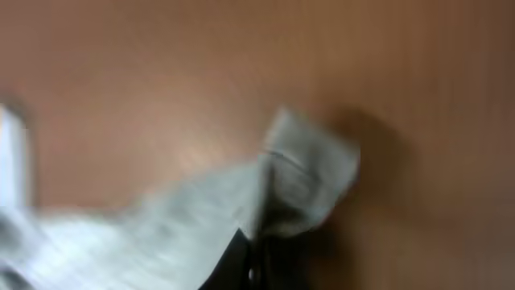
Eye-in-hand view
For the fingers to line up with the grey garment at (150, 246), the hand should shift 0.071 m left.
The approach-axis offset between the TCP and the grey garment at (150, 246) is 0.059 m.
